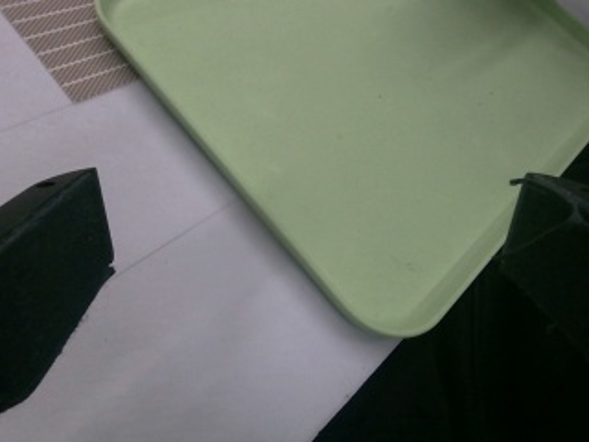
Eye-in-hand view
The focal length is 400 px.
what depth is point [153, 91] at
21.7 cm.

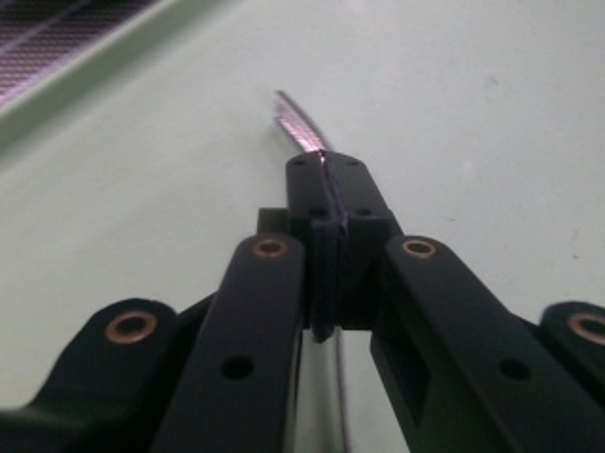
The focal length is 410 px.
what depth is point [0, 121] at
10.5 cm.

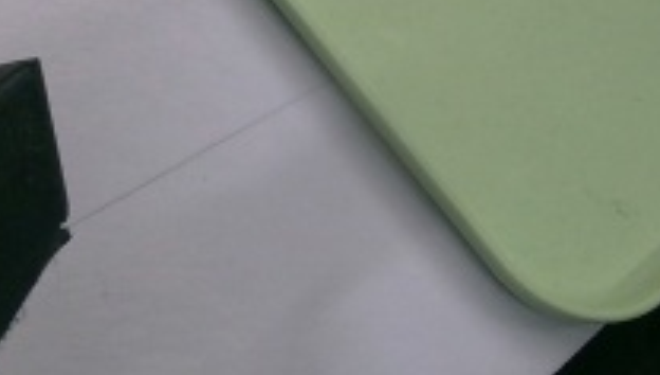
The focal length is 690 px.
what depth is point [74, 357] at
16.9 cm.

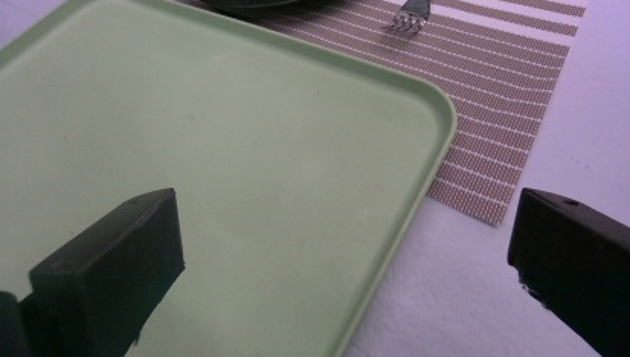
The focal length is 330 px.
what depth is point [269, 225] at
19.1 cm.

